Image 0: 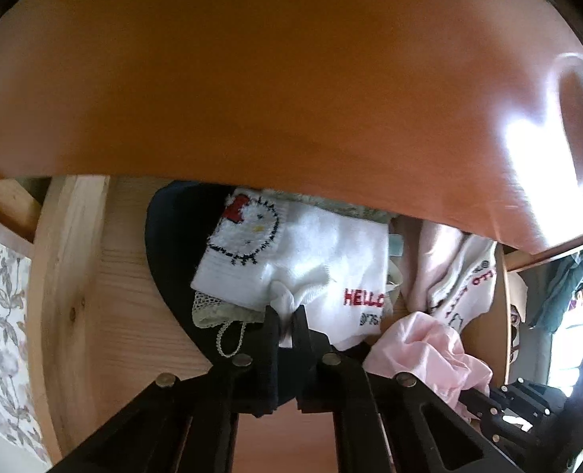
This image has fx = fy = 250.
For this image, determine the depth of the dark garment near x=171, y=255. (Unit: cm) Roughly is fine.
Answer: 12 cm
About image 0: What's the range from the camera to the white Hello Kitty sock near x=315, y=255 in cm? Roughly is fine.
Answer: 13 cm
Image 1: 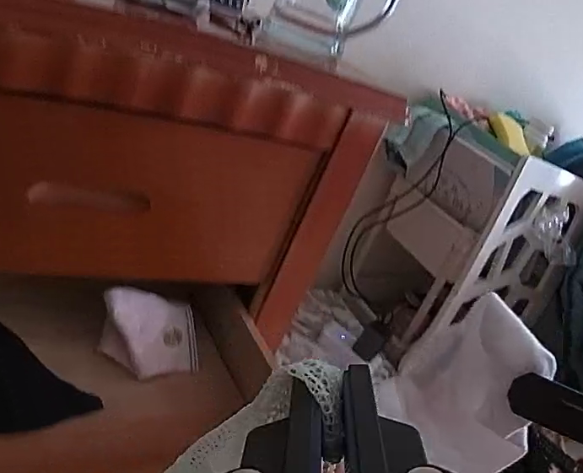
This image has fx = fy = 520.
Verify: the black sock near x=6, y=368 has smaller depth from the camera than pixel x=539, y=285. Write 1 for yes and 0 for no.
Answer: 1
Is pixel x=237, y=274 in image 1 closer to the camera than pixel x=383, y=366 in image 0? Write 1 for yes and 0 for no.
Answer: 0
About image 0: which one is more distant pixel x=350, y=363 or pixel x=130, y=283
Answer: pixel x=130, y=283
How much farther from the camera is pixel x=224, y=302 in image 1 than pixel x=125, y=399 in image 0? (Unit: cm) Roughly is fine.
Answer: 45 cm
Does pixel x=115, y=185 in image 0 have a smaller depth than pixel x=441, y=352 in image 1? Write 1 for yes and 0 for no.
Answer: 1
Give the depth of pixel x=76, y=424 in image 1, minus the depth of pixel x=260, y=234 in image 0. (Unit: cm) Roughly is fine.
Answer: 27 cm
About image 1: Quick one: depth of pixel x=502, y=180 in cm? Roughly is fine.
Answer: 79 cm
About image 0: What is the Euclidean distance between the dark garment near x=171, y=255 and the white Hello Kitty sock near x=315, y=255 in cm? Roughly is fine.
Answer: 8 cm
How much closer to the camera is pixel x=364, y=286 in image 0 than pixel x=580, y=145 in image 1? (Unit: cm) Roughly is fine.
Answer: 105 cm
